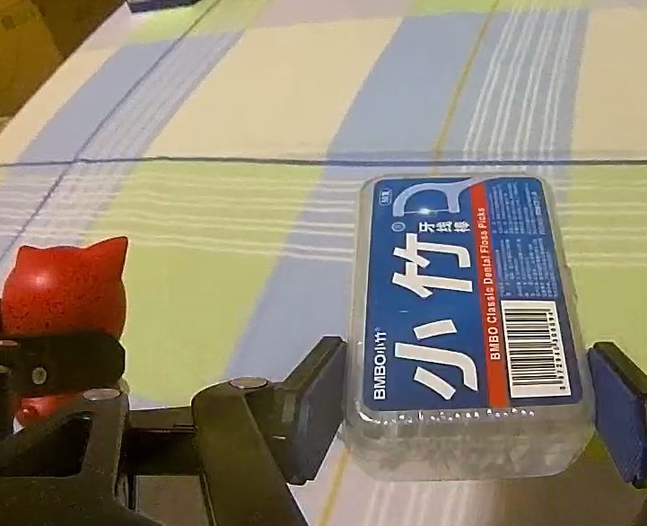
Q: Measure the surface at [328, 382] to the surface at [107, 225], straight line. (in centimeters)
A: 32.1 centimeters
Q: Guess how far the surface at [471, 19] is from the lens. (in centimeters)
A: 45.8 centimeters
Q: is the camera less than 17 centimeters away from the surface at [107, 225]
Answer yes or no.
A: no
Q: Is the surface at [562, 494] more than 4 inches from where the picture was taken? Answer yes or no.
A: yes
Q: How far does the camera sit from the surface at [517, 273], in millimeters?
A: 140 millimeters
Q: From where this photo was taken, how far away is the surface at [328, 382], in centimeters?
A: 12.4 centimeters
